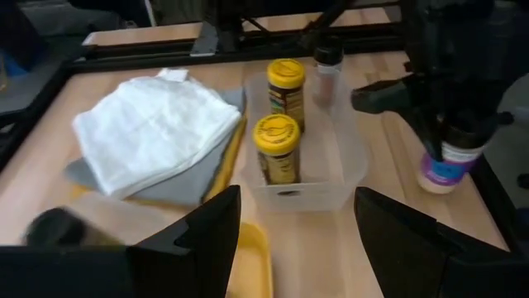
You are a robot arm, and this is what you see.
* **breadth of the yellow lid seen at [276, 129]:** 4.9 cm
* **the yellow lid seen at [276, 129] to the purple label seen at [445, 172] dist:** 19.5 cm
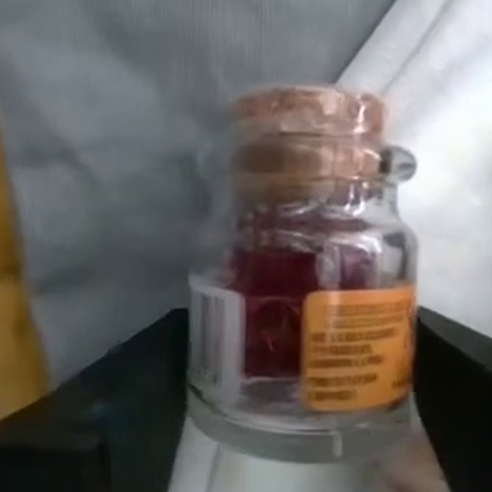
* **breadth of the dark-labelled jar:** 3.8 cm
